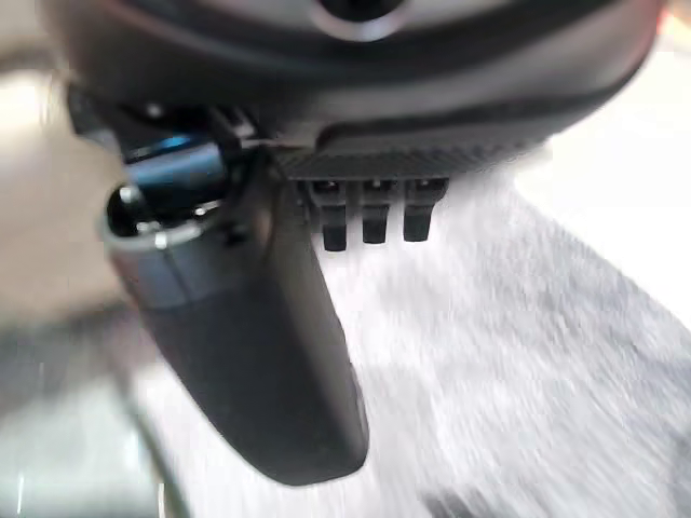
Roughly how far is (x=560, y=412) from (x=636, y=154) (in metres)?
0.55

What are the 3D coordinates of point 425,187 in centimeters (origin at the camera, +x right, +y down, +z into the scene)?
(2.7, -2.7, 10.8)

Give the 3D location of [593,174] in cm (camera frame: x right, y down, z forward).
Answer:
(46.7, -17.9, 60.9)

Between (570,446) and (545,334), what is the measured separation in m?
0.14

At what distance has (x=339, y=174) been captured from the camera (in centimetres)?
7.3

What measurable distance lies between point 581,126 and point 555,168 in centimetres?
16.1

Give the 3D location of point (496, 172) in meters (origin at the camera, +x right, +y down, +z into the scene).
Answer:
(0.311, -0.200, 0.665)

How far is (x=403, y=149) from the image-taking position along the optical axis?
5.9 centimetres

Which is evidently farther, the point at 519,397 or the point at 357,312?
the point at 357,312

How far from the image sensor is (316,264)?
0.255 feet

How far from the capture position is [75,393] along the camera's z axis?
0.53 metres

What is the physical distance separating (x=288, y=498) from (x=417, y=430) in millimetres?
172

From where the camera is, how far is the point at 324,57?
0.04 meters

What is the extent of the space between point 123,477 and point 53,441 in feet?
0.49

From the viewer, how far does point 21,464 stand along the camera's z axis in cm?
46.2

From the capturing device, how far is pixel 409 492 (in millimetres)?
363

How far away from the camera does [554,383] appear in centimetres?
40.2

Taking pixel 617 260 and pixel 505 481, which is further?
pixel 617 260

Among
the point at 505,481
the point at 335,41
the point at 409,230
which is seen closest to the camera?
the point at 335,41

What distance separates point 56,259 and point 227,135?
0.54 m

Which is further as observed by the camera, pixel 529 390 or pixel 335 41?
pixel 529 390

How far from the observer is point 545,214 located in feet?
1.88

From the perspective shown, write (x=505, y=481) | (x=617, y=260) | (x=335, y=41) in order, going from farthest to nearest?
(x=617, y=260) → (x=505, y=481) → (x=335, y=41)
